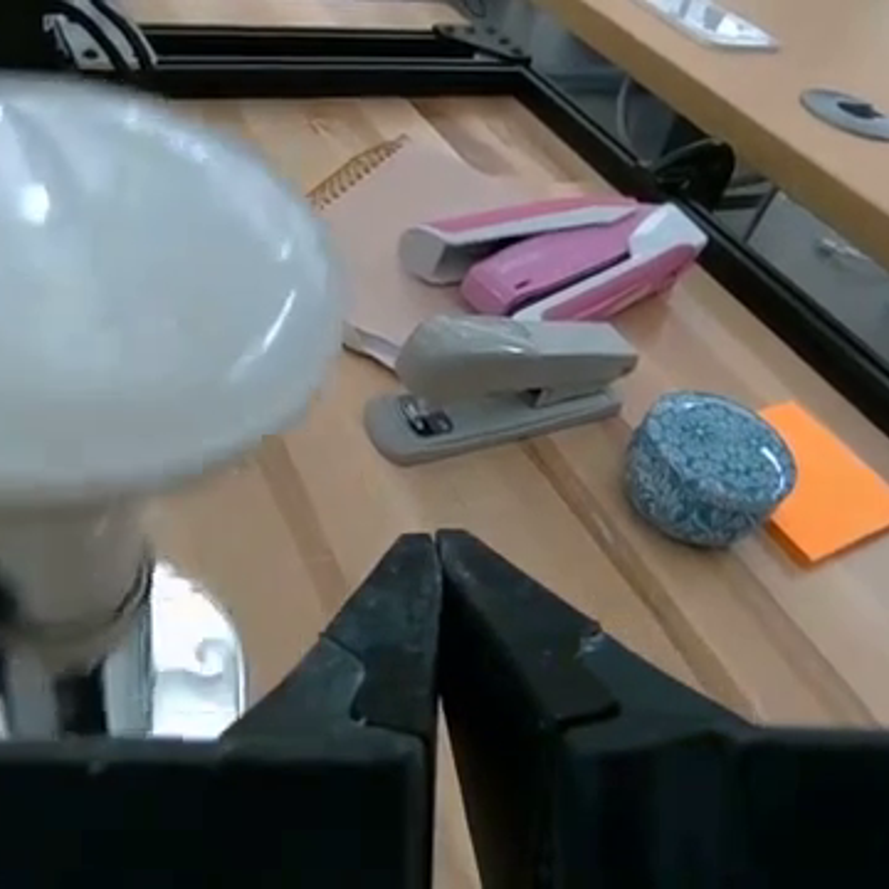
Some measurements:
In this photo, the way the orange sticky note must go, left or right, to reach the grey stapler near column 505, row 379 is left.
Moving the orange sticky note over to the pink stapler near column 549, row 260 requires a horizontal shift in the frame to the left.
The answer for where the pink stapler near column 549, row 260 is vertically in the image relative to the orange sticky note is up.
